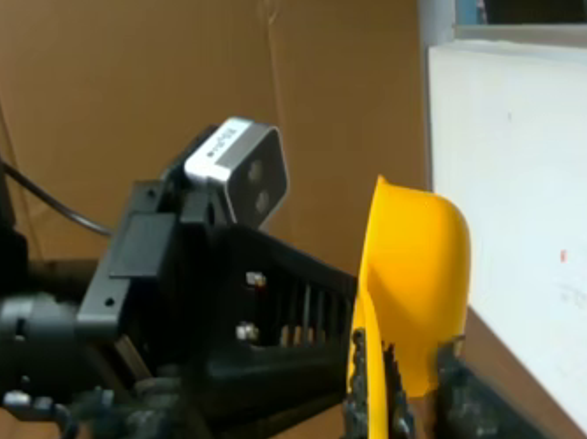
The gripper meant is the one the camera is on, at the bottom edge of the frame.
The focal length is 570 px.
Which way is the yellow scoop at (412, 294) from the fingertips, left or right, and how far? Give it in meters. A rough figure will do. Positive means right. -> 0.03
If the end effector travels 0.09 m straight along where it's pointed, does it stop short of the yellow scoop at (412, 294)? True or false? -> false
